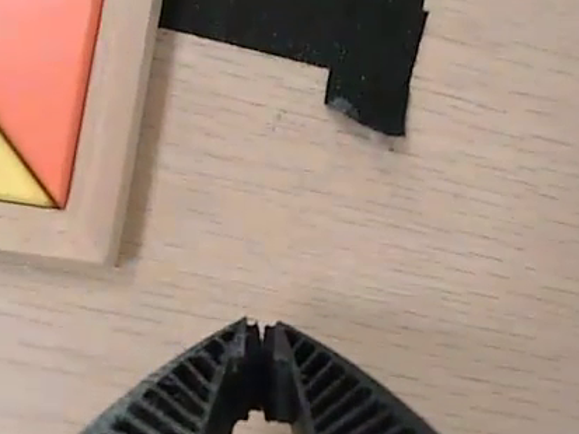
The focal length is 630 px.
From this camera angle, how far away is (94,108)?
0.14 meters

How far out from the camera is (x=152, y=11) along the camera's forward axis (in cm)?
14.1

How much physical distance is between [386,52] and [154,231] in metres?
0.07

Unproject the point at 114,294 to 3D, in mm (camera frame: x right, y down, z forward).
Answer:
(-38, 17, 137)

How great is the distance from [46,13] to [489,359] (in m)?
0.12

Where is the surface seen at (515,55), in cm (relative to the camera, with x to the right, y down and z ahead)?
(5.3, -3.8, 15.2)

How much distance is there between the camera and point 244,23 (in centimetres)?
14.9

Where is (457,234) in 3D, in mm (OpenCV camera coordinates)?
(39, 4, 145)

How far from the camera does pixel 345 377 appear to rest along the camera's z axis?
4.24 inches

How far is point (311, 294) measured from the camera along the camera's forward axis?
0.462ft

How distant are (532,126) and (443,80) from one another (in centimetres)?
2.3

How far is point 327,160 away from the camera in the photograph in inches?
5.73

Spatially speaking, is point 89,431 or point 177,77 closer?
point 89,431

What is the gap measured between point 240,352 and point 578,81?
10.2 centimetres

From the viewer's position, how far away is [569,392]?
0.14 meters

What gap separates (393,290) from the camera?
0.467 ft

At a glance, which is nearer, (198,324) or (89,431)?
(89,431)

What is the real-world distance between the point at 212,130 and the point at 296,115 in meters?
0.02

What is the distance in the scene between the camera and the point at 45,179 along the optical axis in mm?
132

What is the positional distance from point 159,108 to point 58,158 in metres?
0.03

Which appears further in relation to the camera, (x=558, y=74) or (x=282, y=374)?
(x=558, y=74)
